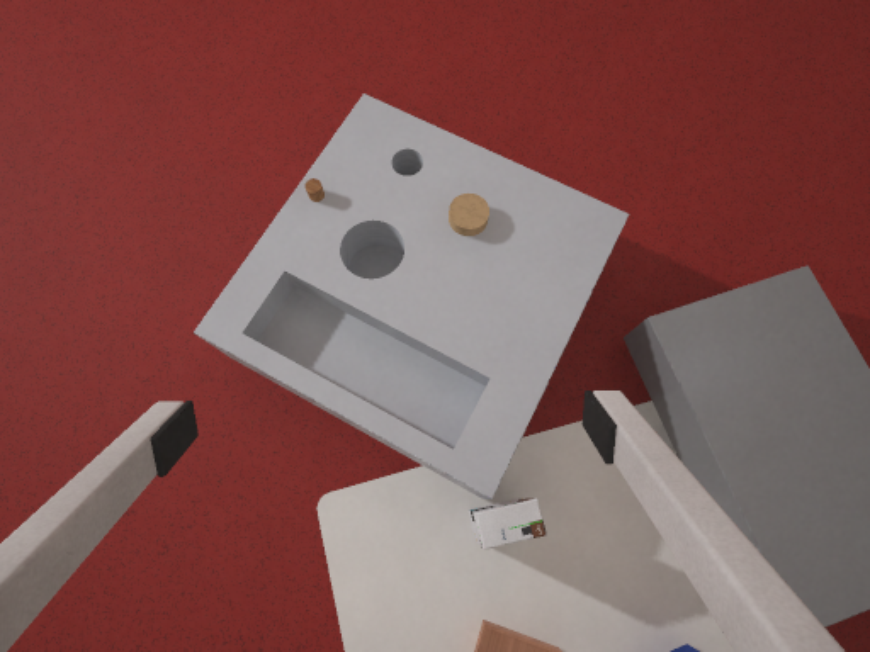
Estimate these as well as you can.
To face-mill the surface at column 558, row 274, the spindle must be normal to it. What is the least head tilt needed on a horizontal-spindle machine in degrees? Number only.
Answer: 90
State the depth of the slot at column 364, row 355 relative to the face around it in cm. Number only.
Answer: 2.4
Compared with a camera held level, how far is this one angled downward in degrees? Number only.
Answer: 72
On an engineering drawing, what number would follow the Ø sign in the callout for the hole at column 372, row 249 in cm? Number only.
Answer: 4.0
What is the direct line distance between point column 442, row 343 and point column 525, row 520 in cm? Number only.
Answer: 10.6
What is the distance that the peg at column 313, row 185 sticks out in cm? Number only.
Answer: 1.1
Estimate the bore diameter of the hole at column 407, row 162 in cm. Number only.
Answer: 2.1
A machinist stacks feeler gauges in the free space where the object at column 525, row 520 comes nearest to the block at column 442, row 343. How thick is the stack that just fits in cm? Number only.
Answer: 0.5
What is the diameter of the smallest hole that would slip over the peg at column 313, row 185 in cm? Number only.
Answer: 1.0
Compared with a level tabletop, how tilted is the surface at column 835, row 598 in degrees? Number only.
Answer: 0
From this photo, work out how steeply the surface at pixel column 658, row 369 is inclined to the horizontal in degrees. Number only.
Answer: 90
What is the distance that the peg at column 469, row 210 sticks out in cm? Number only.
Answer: 1.0
